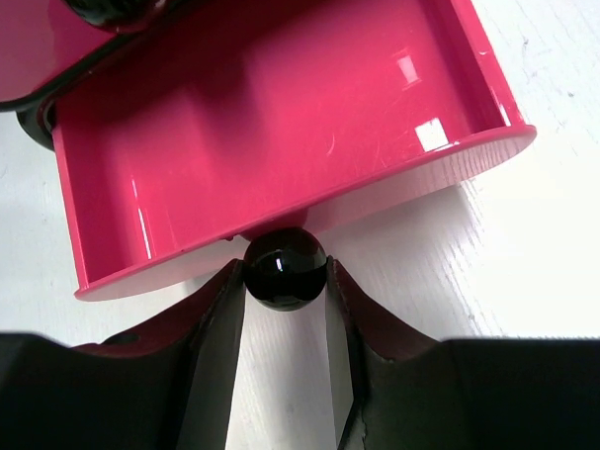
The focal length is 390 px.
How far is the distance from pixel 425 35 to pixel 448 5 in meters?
0.02

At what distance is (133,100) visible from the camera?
0.624 feet

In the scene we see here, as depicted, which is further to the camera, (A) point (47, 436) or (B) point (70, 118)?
(B) point (70, 118)

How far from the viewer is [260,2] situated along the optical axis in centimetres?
17.0

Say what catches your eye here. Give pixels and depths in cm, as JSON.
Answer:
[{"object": "round black knob", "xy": [283, 269], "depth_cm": 12.7}]

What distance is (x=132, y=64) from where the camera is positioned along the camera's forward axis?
0.626 feet

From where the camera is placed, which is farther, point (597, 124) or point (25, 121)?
point (597, 124)

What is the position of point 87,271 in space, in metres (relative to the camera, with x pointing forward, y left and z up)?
(0.156, 0.086, -0.019)

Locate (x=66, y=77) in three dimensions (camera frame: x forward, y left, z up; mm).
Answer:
(146, 89, 56)

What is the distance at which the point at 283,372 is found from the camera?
222 mm

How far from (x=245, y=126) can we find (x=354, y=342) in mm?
120

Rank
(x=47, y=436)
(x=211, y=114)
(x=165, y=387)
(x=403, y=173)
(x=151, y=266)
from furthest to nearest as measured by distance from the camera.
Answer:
(x=211, y=114), (x=151, y=266), (x=403, y=173), (x=165, y=387), (x=47, y=436)

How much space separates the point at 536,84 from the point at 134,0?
192 millimetres

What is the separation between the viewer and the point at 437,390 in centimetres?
3.9

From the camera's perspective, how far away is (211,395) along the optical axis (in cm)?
9.2

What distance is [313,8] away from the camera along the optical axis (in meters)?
0.16

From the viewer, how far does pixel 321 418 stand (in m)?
0.21

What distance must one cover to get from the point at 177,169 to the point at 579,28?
0.698ft
